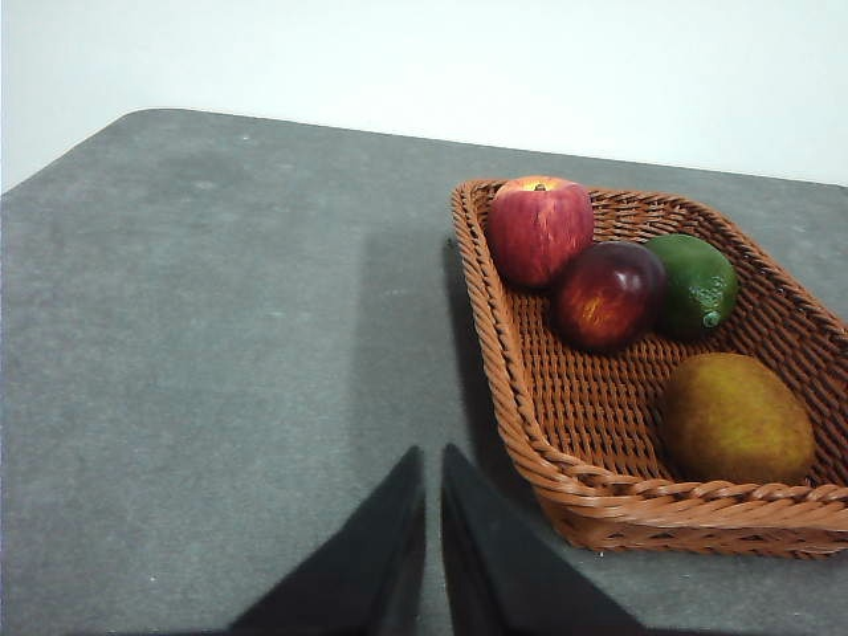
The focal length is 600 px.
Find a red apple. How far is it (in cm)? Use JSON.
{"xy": [539, 225], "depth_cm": 36.3}
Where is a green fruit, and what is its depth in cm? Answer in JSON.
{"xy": [702, 288], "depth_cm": 34.6}
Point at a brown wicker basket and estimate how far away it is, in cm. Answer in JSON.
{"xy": [578, 414], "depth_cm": 30.5}
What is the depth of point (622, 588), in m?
0.234
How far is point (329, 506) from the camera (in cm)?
24.9
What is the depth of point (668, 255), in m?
0.365
